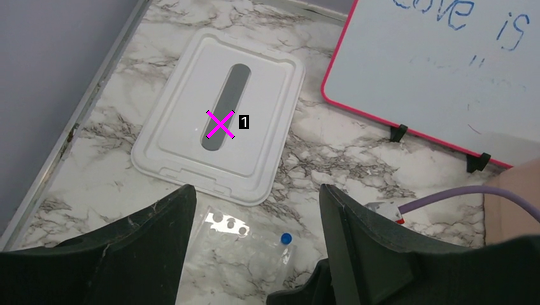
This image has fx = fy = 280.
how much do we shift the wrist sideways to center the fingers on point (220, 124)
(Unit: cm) I need to move sideways to line up with point (220, 124), and the move is 7.4 cm left.
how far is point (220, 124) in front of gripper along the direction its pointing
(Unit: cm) Moving straight along its axis, the tool tip reaches the level of point (220, 124) after 23.9 cm.
